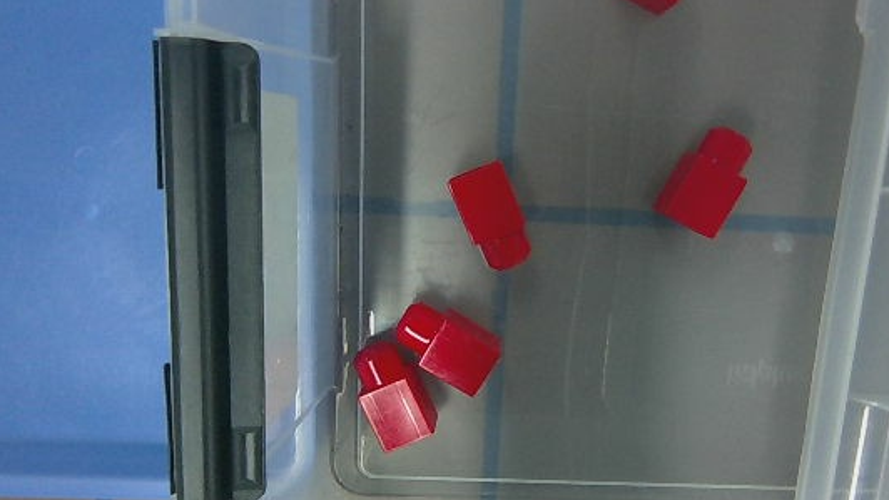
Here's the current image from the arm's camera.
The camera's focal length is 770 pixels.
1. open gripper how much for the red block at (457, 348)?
~3.5 centimeters
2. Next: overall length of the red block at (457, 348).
~5.6 centimeters
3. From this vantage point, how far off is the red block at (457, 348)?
~42.1 centimeters
